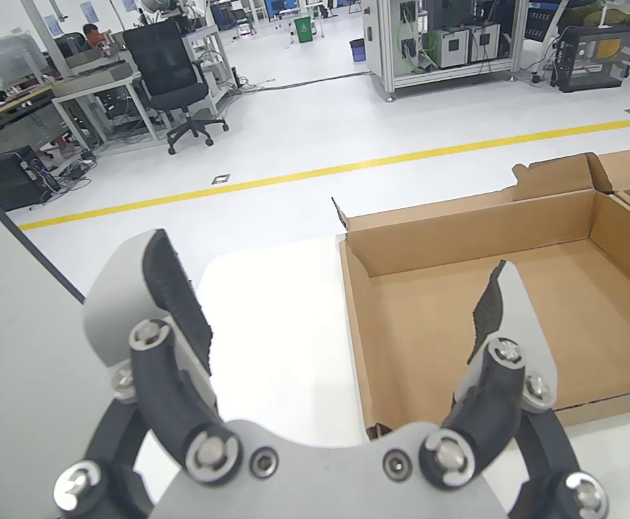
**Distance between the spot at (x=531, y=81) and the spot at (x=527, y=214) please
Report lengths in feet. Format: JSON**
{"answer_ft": 10.4}

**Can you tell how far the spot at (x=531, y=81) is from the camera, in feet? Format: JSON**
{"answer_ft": 8.4}

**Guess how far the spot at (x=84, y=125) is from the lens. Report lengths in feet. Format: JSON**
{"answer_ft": 11.7}

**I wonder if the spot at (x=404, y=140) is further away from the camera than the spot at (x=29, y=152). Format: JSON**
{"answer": false}

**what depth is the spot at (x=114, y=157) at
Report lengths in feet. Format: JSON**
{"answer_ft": 10.4}

